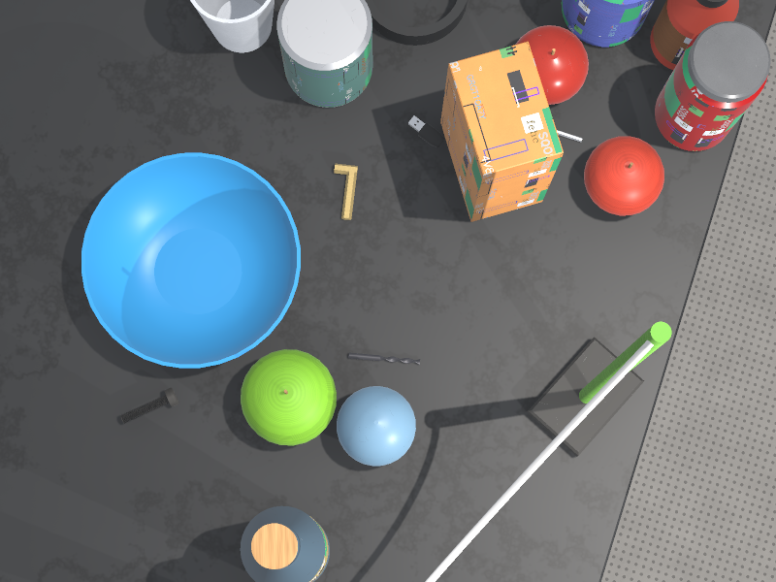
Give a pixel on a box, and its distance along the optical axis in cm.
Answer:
(500, 131), 119.7 cm

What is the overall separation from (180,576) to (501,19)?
0.531 metres

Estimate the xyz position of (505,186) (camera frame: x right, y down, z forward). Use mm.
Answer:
(90, -80, 1253)

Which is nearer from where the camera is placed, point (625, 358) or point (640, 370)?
point (625, 358)

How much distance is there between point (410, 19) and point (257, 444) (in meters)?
0.379

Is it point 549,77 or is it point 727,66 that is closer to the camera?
point 727,66

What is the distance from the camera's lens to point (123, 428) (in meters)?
1.321

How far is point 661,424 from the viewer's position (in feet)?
7.465

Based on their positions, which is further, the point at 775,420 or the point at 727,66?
the point at 775,420

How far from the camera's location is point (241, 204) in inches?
52.48

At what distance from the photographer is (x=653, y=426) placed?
89.56 inches

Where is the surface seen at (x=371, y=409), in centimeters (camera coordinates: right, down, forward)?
(-1.2, 9.2, 126.4)

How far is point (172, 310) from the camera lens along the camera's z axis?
133.3cm

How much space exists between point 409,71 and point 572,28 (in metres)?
0.140

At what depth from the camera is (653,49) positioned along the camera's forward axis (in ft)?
4.508

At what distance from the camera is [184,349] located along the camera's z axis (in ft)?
4.288

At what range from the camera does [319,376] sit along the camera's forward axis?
1270 millimetres

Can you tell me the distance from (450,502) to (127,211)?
0.350 metres
